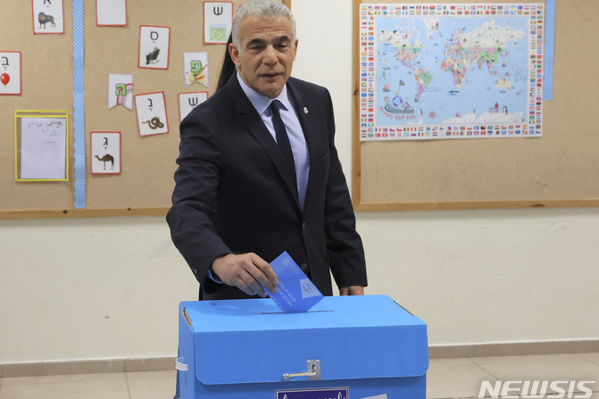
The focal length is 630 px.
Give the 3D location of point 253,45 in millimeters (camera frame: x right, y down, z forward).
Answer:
(-102, -339, 1392)

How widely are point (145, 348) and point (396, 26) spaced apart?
6.70ft

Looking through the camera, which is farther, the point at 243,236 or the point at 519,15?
the point at 519,15

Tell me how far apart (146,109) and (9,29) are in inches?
27.9

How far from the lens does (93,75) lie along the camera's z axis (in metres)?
2.97

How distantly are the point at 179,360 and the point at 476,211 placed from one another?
253 cm

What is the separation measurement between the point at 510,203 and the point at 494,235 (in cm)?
19

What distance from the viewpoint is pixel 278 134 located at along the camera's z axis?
4.80ft

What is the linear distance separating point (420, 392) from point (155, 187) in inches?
88.3

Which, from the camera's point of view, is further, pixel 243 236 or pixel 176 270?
pixel 176 270

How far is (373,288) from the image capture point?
327 centimetres

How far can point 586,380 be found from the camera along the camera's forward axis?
3.10 m

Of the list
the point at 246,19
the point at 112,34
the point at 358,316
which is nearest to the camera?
the point at 358,316

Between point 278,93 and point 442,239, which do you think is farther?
point 442,239

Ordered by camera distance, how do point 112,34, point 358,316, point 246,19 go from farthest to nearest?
point 112,34
point 246,19
point 358,316

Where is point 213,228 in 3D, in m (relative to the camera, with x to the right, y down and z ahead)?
(-0.18, 0.06, 1.36)

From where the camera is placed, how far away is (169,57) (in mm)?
3021

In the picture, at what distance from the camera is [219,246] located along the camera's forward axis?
1.20 metres

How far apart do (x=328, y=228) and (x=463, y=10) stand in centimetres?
200

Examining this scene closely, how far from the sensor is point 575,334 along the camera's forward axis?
11.5ft

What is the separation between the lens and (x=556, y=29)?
327 centimetres

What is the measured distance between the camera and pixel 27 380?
302 centimetres

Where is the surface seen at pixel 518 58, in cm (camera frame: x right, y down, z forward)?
(112, -72, 326)
